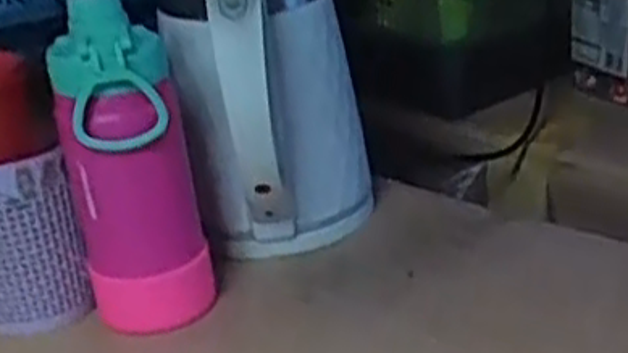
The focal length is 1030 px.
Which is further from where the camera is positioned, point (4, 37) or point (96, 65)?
point (4, 37)

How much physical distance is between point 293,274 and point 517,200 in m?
0.302

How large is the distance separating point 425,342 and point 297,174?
0.154 meters

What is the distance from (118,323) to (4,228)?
9.4 centimetres

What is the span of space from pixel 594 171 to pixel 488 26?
0.208 m

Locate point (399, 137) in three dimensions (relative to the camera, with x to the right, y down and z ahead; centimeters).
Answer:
(8.6, -3.9, 103.4)

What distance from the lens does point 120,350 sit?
26.53 inches

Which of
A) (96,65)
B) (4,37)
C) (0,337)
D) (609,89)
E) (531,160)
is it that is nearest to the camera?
(96,65)

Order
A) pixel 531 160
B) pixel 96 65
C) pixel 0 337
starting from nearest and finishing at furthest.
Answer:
1. pixel 96 65
2. pixel 0 337
3. pixel 531 160

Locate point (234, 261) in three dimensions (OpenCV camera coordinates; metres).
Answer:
(-0.057, 0.063, 0.762)

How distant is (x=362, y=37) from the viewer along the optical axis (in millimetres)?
1056

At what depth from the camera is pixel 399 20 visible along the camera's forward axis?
3.392ft

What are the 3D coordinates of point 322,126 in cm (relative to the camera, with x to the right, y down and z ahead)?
(0.6, -3.5, 72.5)

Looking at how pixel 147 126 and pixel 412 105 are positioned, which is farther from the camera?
pixel 412 105

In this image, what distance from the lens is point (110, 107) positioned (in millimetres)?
623

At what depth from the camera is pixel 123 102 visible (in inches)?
24.44

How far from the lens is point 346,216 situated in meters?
0.760

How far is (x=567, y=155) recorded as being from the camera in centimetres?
92.9

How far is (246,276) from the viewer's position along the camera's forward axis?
738 millimetres

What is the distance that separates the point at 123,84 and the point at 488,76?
0.539 meters

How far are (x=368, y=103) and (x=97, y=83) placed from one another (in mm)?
496

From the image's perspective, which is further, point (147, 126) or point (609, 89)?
point (609, 89)

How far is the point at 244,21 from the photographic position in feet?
2.139
